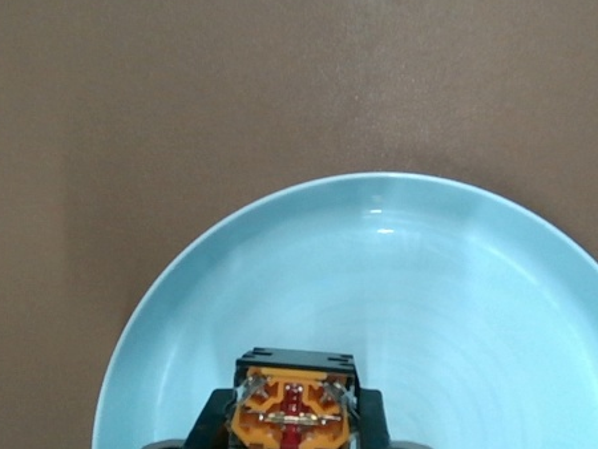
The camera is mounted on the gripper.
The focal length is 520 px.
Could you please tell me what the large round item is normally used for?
It looks like a plate, which is normally used for serving food.

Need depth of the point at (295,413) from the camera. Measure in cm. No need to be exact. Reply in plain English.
About 14 cm from the camera.

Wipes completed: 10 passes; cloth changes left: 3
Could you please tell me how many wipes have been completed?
10 passes

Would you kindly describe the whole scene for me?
A light blue, glossy round plate rests on a plain brown surface, with part of it out of view. At the bottom edge there is a black device with orange and red parts, which may belong to the gripper.

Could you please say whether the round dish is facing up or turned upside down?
It appears to be facing up.

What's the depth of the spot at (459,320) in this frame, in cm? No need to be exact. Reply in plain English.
Around 17 cm.

